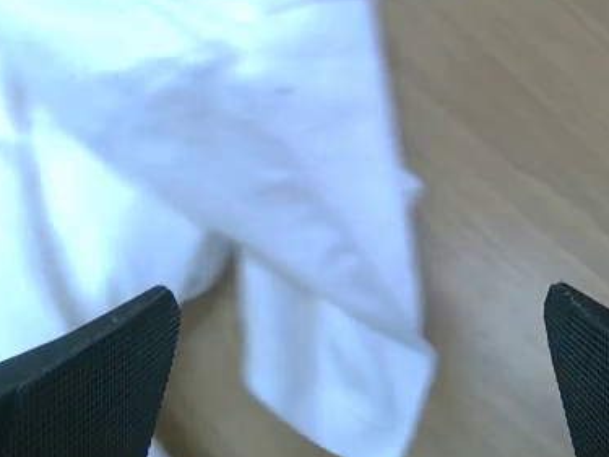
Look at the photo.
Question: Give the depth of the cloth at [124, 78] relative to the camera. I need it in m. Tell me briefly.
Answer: The scene depth at the cloth is 0.185 m.

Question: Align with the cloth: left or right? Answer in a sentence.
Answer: In the photo, the cloth is found to the left of the gripper.

